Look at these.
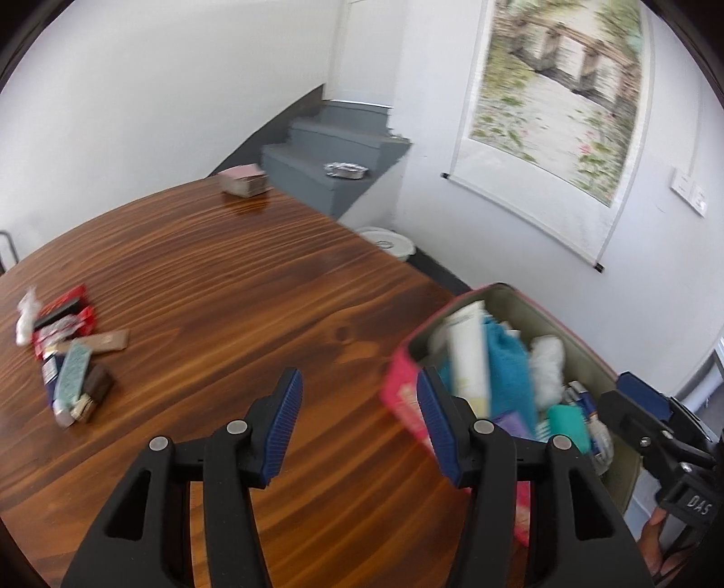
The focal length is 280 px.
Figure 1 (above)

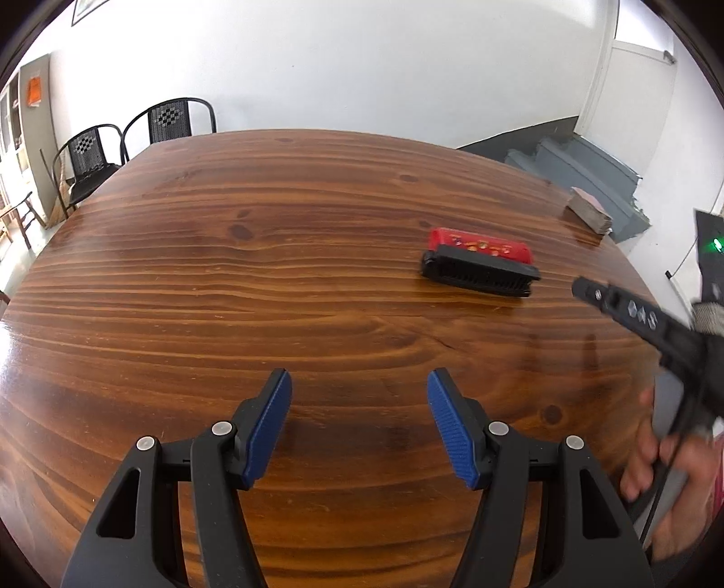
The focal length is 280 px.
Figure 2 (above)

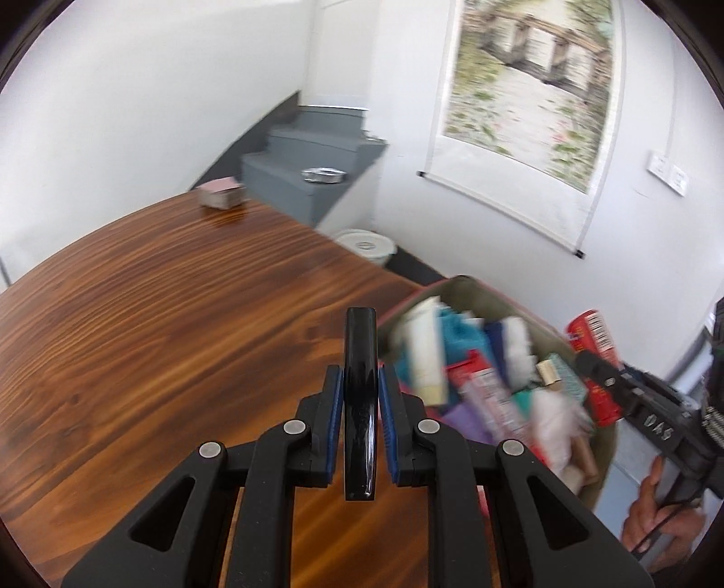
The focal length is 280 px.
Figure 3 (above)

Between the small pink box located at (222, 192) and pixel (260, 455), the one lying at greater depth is the small pink box located at (222, 192).
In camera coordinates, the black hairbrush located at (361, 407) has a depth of 11.0 centimetres.
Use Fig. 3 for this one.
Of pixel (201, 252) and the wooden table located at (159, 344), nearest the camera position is the wooden table located at (159, 344).
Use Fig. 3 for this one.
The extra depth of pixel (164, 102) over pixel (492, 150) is 15.9 centimetres.
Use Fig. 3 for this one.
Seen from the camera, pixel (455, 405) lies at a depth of 17.5 centimetres.
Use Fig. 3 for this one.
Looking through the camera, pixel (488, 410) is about 16.6 centimetres away.
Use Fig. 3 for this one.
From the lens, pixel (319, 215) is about 130.2 centimetres away.
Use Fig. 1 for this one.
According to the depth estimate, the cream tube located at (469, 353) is 19.1 centimetres from the camera.
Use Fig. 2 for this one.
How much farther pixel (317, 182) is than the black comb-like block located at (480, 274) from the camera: 9.7 centimetres.
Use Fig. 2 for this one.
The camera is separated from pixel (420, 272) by 21.3 centimetres.
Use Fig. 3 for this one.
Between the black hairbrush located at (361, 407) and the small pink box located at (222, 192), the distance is 55.0 centimetres.
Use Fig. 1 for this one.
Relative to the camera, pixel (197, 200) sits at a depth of 48.6 centimetres.
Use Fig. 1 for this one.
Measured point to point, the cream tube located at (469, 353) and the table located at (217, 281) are 28.3 centimetres apart.
